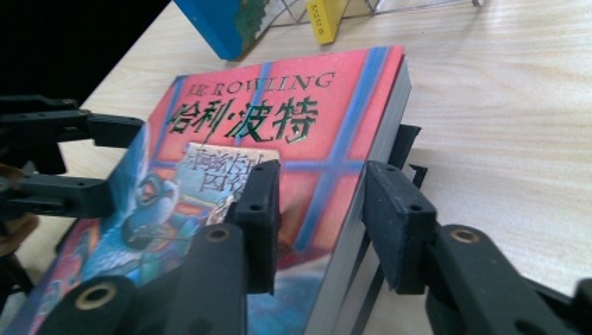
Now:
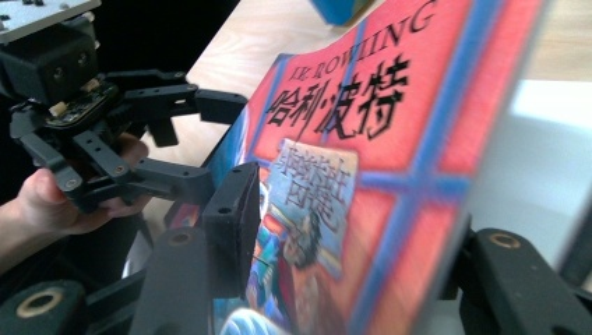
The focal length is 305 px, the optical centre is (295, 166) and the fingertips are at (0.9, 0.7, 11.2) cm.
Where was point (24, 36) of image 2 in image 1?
out of view
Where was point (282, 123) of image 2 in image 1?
[185, 131]
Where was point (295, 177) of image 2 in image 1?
[208, 170]
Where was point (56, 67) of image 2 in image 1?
out of view
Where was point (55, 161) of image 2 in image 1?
out of view
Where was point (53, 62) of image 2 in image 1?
out of view
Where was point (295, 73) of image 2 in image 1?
[192, 89]
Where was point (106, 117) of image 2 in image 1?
out of view
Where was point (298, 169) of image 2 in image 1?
[210, 164]
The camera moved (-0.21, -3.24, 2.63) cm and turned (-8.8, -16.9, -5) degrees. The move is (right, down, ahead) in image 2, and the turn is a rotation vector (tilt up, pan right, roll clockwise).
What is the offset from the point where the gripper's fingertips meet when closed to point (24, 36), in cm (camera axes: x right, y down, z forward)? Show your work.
Match in image 1: out of view, so can't triangulate
Depth ≈ 16.8 cm
Right of the camera ≈ -15.1 cm
Down from the camera ≈ -7.2 cm
From the fingertips = (right, down, depth) - fingertips = (-15.1, -7.2, 16.8) - (0.9, 0.7, 11.2) = (-16.0, -7.9, 5.6) cm
Between the fingers? no
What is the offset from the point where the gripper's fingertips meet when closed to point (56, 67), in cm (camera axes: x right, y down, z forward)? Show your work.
Match in image 1: out of view, so can't triangulate
Depth ≈ 17.5 cm
Right of the camera ≈ -13.9 cm
Down from the camera ≈ -5.8 cm
From the fingertips = (right, down, depth) - fingertips = (-13.9, -5.8, 17.5) - (0.9, 0.7, 11.2) = (-14.8, -6.5, 6.3) cm
Between the fingers? no
